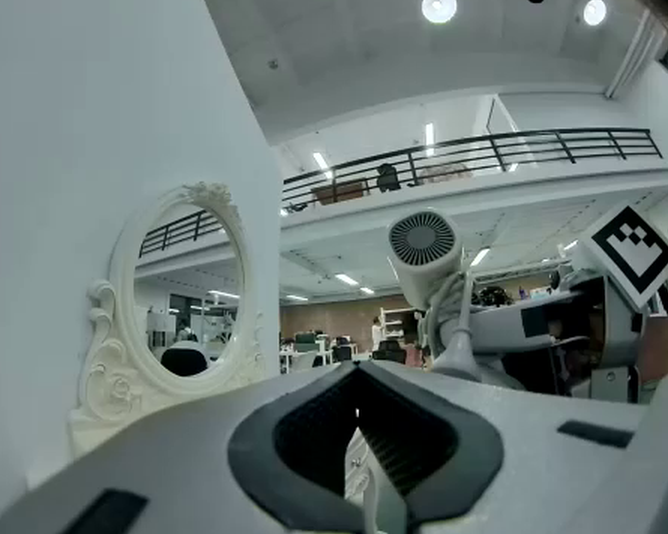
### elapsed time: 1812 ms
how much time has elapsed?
1812 ms have elapsed.

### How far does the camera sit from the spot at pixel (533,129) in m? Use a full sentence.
The picture puts the spot at pixel (533,129) at a depth of 2.72 m.

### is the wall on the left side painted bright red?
no, the wall on the left is a plain pale colour.

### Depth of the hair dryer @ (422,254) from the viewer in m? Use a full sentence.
The hair dryer @ (422,254) has a depth from the camera of 0.18 m.

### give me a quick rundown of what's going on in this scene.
it's a view over a gripper inside a big white indoor space with an upper level and a black railing. there's an ornate white framed mirror on the left and a white hair dryer near the middle. desks and chairs fill the background, and a black and white marker sits on the right.

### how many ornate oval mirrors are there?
just one

